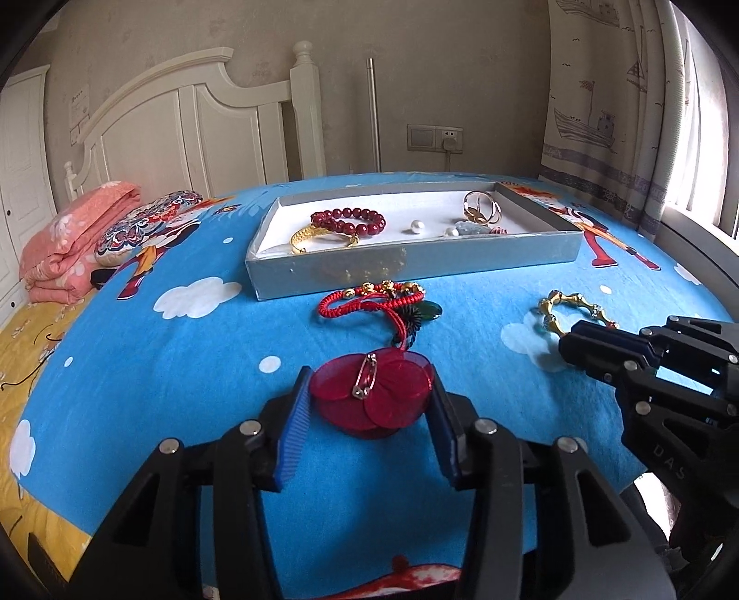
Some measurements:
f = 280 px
Question: How much distance lies between the red petal brooch at <372, 393> and the spot at <360, 490>, point to point?
Answer: Looks like 41 millimeters.

Question: the grey tray at <416, 263> or the white headboard at <194, 125> nearer to camera
Answer: The grey tray is in front.

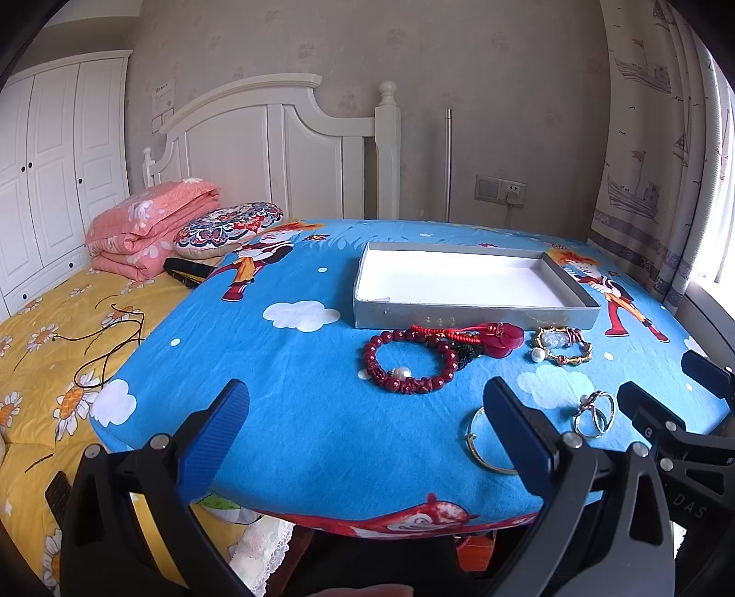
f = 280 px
Question: How much distance lies between the pale stone at <552, 339> and the shallow grey tray at <473, 317>, point to point?
Answer: Looks like 91 millimeters.

Question: the shallow grey tray at <473, 317> or the spot at <227, 205> nearer to camera
Answer: The shallow grey tray at <473, 317> is in front.

